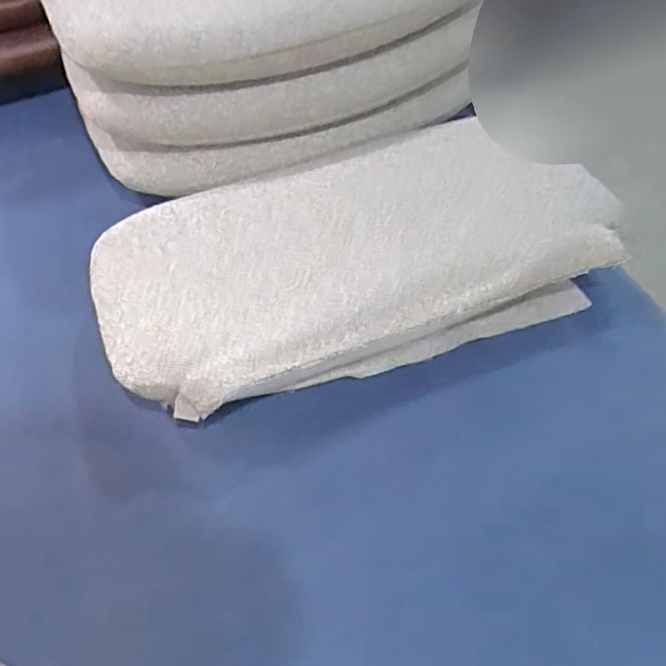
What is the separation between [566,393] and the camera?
0.503 m

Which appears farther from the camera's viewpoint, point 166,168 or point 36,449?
point 166,168

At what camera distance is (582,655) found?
40.2 centimetres

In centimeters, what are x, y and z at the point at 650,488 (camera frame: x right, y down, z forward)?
(23.5, 11.5, 46.5)

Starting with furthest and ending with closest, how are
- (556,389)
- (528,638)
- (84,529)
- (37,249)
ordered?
(37,249), (556,389), (84,529), (528,638)

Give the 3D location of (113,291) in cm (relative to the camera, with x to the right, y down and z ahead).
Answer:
(-17.3, -3.3, 49.5)

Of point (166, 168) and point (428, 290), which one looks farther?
point (166, 168)

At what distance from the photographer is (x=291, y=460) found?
478 mm

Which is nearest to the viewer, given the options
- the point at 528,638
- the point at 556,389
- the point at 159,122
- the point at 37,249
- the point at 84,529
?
the point at 528,638

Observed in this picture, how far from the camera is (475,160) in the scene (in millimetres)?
583

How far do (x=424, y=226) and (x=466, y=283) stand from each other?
0.068m

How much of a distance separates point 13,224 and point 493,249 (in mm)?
501

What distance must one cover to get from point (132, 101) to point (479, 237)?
339 mm

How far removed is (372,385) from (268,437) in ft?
0.307

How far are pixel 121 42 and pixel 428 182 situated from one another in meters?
0.293

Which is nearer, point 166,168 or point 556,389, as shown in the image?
point 556,389

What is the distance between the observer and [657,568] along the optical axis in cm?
43.6

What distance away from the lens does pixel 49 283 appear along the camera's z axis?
24.55 inches

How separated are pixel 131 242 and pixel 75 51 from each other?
19.0cm

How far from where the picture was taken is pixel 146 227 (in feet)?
1.768

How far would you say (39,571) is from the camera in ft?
1.454

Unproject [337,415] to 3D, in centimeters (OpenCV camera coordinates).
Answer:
(0.3, 6.5, 49.5)

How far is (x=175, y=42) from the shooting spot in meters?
0.539
